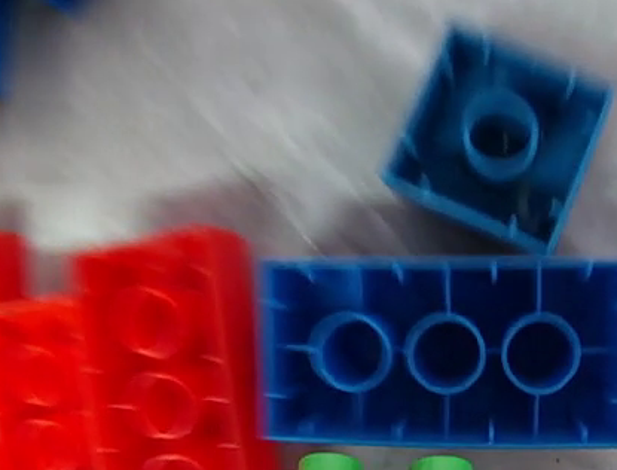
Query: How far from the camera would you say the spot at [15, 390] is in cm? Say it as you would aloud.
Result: Thirteen centimetres
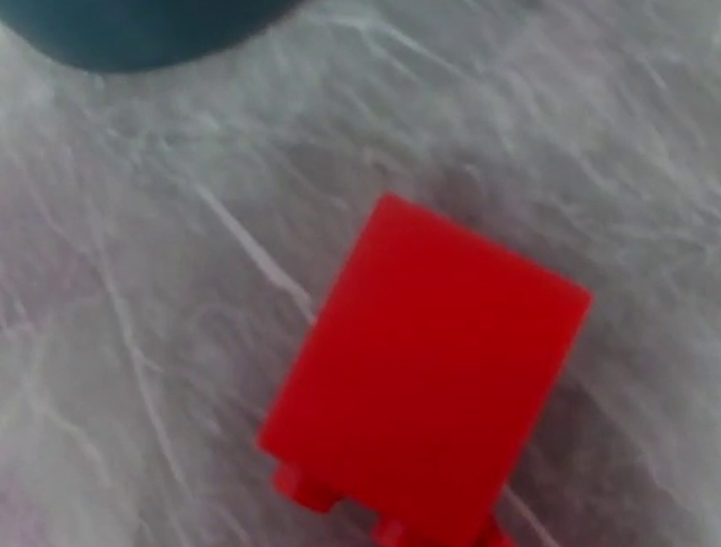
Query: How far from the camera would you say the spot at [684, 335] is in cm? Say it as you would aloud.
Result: Twelve centimetres
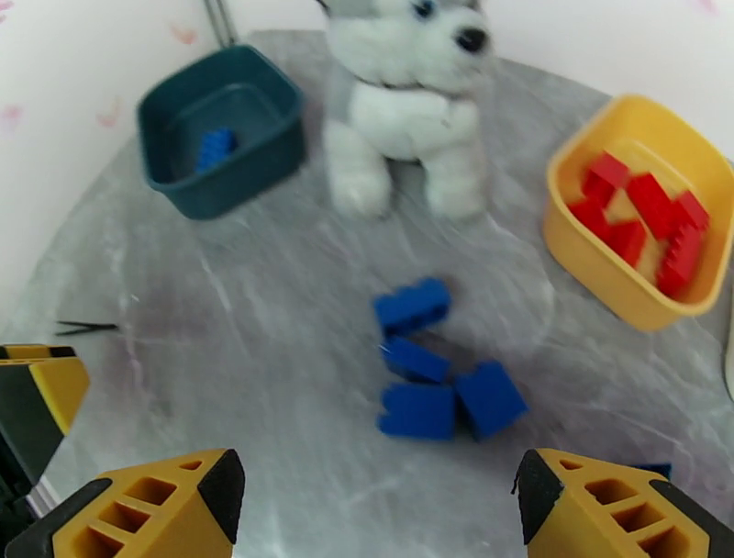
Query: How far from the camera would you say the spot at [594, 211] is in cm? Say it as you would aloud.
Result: Twenty-seven centimetres
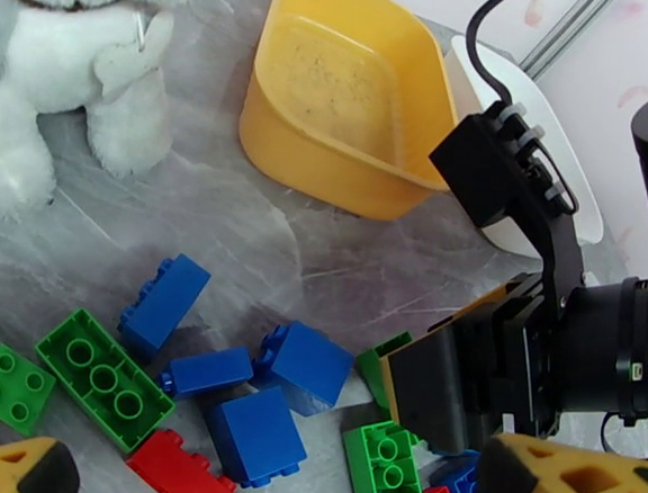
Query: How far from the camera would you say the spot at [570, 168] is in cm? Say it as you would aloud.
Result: Forty-six centimetres
